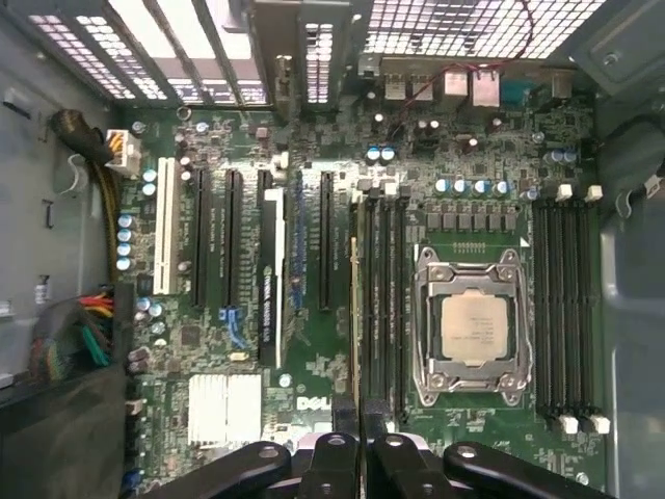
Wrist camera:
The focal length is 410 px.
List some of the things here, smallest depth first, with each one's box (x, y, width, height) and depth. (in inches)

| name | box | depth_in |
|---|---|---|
| green computer motherboard | [121, 95, 485, 394] | 7.9 |
| white metal heatsink | [365, 0, 241, 59] | 8.6 |
| multicolored wire bundle | [79, 293, 34, 74] | 9.1 |
| white expansion slot | [153, 158, 28, 137] | 9.9 |
| white metal heatsink | [188, 374, 74, 73] | 10.0 |
| black RAM slot | [191, 169, 21, 138] | 10.4 |
| black RAM slot | [221, 169, 22, 139] | 10.4 |
| black RAM slot | [319, 172, 16, 139] | 10.5 |
| black RAM slot | [362, 196, 15, 202] | 10.5 |
| black RAM slot | [257, 169, 16, 39] | 10.5 |
| black RAM slot | [391, 199, 17, 231] | 10.5 |
| black RAM slot | [376, 199, 16, 201] | 10.6 |
| black RAM slot | [577, 207, 17, 205] | 10.7 |
| black RAM slot | [563, 202, 18, 212] | 10.7 |
| black RAM slot | [533, 204, 19, 213] | 10.8 |
| black RAM slot | [548, 205, 18, 212] | 10.8 |

